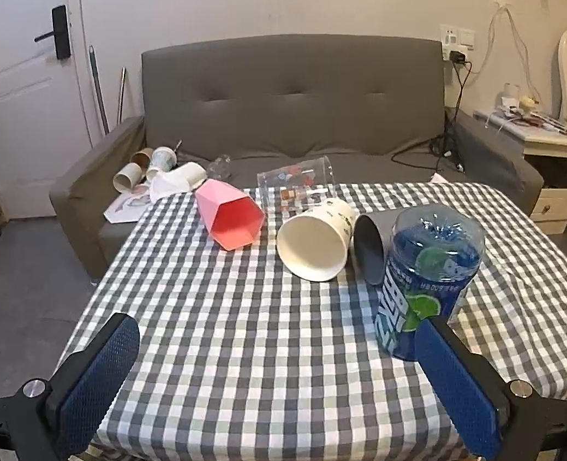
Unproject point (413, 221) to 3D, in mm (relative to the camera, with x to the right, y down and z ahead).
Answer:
(93, -6, 227)

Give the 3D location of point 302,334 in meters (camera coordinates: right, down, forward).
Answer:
(0.017, 0.089, 0.280)

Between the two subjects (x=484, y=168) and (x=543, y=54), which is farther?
(x=543, y=54)

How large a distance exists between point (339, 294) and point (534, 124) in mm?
1299

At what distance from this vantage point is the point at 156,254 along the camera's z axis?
0.385m

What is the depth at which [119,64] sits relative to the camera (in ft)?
3.786

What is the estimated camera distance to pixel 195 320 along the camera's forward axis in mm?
296

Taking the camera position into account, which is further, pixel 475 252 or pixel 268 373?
pixel 268 373

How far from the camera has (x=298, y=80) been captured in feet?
3.668

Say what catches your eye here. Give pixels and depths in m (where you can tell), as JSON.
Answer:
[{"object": "checked table", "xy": [266, 339], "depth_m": 0.276}, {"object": "clear cup", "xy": [297, 185]}, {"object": "grey cup", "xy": [369, 247], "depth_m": 0.337}, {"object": "blue plastic cup", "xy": [426, 278], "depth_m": 0.202}, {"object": "grey sofa", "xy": [295, 108], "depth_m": 1.155}, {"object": "white paper cup", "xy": [315, 240], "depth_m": 0.325}]

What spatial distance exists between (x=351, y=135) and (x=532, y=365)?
3.514 ft

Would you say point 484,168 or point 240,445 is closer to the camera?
point 240,445

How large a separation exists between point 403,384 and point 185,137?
46.02 inches

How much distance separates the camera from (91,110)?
125.7 cm

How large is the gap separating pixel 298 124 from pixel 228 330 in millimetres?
1011

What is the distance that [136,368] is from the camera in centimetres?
24.6

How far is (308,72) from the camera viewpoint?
1108mm

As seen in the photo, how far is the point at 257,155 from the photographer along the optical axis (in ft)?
3.993
